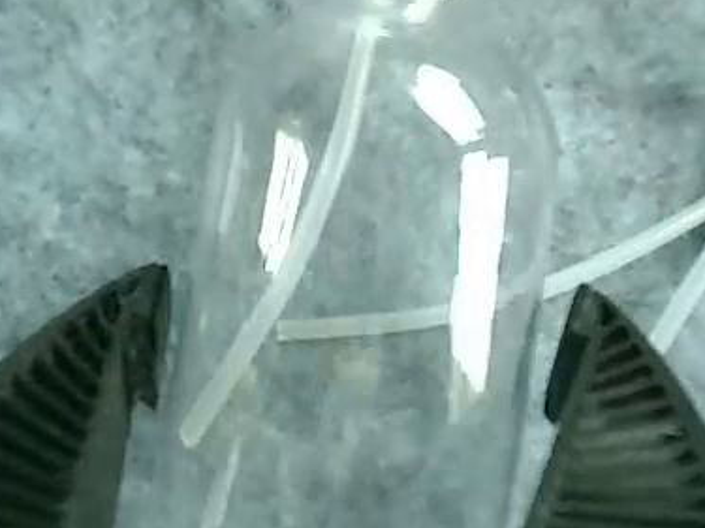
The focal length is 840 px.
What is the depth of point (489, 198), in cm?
12.4
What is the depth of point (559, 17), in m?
0.136
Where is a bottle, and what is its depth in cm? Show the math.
Pixel: (343, 463)
Opposite edges: (201, 228), (545, 262)
Size in pixels = √((545 − 201)² + (262 − 228)²) = 346 px
Real size ≈ 5.2 cm
Distance = focal length × real size / size in pixels = 840 × 5.2 / 346 = 12.6 cm
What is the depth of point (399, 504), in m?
0.127
